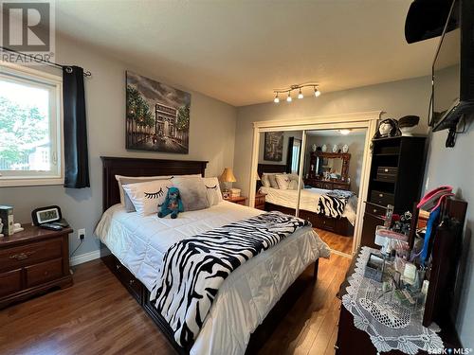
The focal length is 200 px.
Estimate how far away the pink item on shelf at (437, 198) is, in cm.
105.3
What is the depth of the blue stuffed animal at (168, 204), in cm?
228.9
